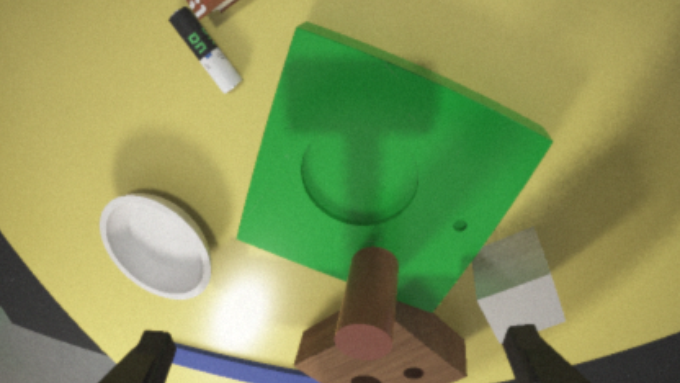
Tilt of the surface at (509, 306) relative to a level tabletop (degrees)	0°
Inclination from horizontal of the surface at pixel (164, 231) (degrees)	0°
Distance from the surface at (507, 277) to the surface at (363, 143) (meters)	0.09 meters
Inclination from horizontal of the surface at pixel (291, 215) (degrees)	0°
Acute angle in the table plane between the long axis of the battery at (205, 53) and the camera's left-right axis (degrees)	56°
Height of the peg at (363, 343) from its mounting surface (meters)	0.05 meters
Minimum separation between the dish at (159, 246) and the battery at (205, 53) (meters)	0.07 meters
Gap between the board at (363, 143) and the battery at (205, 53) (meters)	0.02 meters
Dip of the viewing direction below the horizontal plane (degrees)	58°
